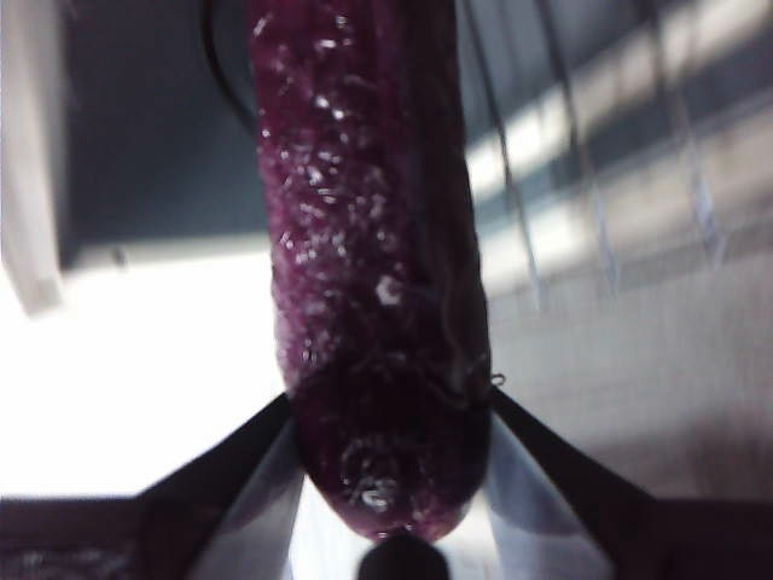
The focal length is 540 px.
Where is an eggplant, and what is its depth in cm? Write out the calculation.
Pixel: (368, 267)
Edge pixels: (272, 277), (478, 257)
Span in pixels = sqrt((478 - 272)**2 + (277 - 257)**2) = 207 px
Actual span ~ 3.8 cm
Depth = focal length * actual span / span in pixels = 540 * 3.8 / 207 = 9.9 cm
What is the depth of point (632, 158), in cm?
20.7
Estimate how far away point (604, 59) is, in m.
0.190
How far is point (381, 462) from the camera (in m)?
0.101
